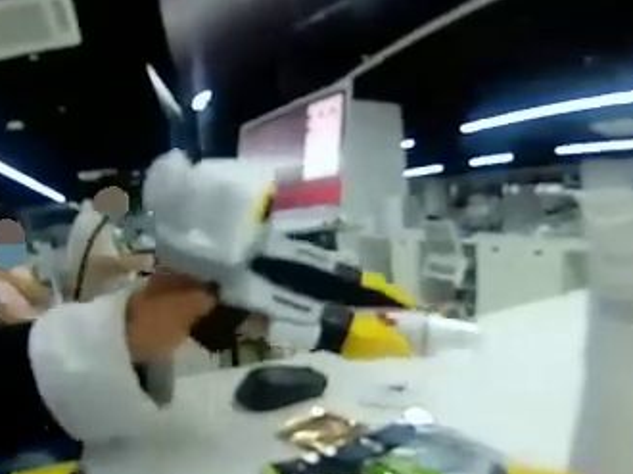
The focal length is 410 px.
What's the camera's distance to the point at (223, 254)? Give it in meters. Return JSON.

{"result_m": 0.239}

What's the camera's distance to the point at (275, 465)? Give it in meters. Return JSON.

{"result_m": 0.265}

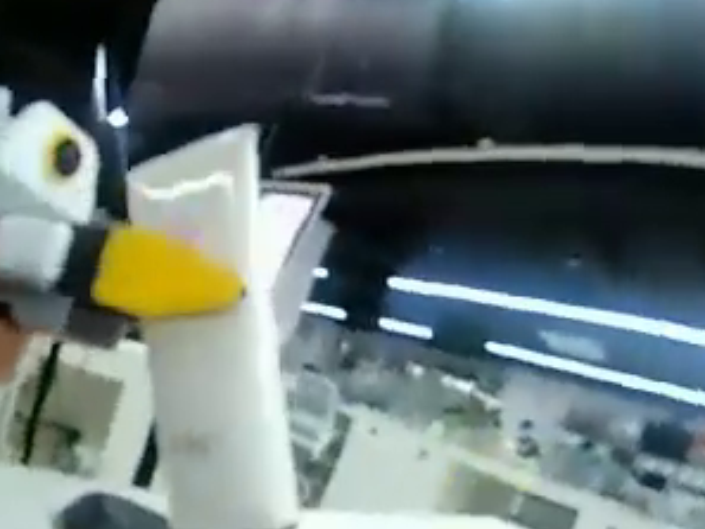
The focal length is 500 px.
What's the camera's distance to the point at (642, 485)? Give it in meters. Return JSON.

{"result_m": 4.035}

What's the camera's distance to the point at (345, 489)? Give it in meters. Return JSON.

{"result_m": 2.874}

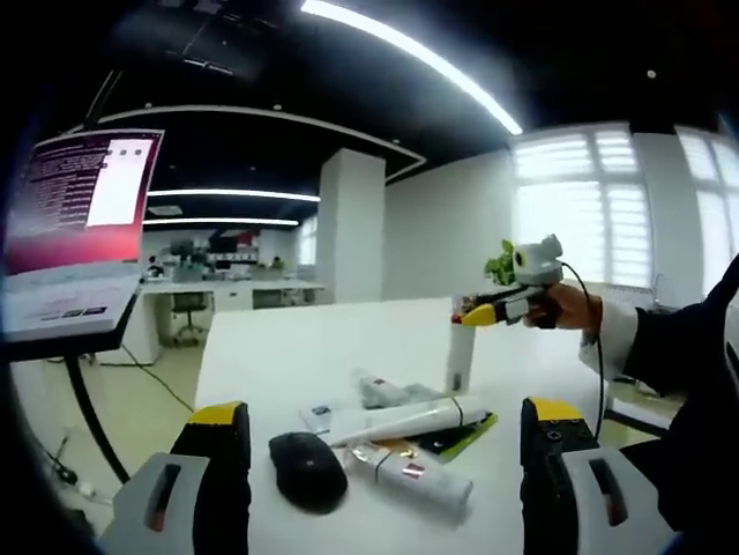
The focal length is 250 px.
What's the camera's distance to the point at (416, 393)? Give it in meters. Return JSON.

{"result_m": 0.352}

What's the camera's distance to the point at (363, 325)? Give it in meters. Return JSON.

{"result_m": 0.807}

